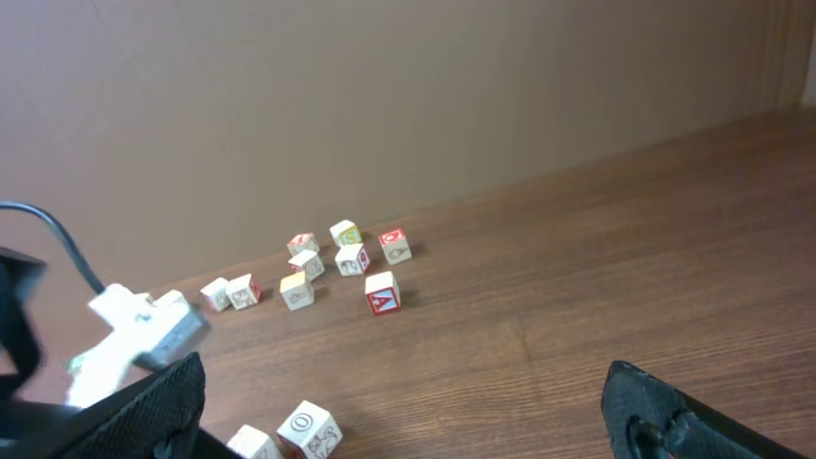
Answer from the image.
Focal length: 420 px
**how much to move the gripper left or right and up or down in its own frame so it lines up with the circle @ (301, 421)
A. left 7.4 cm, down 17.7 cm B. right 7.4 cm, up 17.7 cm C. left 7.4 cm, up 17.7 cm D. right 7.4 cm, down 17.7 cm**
A. left 7.4 cm, down 17.7 cm

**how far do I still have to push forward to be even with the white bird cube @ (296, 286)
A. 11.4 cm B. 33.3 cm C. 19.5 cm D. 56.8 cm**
B. 33.3 cm

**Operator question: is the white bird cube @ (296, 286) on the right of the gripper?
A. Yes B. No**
B. No

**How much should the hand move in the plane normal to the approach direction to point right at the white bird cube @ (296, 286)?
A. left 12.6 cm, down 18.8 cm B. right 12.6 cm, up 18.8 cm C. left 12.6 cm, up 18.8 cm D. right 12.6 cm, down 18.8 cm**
A. left 12.6 cm, down 18.8 cm

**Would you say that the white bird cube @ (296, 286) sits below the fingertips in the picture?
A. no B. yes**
A. no

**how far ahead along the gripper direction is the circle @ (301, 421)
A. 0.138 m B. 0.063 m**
A. 0.138 m

